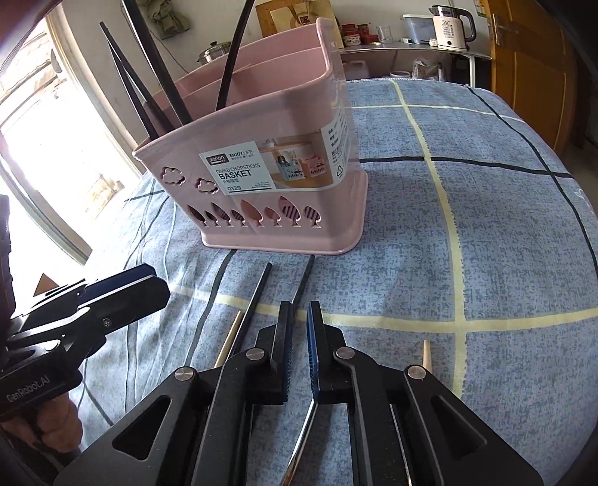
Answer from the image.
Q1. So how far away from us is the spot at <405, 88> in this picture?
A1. 29 centimeters

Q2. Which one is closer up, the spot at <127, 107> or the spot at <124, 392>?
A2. the spot at <124, 392>

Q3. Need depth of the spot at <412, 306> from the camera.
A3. 12 centimeters

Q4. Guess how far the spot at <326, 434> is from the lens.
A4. 9 centimeters

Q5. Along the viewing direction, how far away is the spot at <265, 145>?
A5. 10 centimeters

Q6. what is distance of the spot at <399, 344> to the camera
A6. 11 centimeters

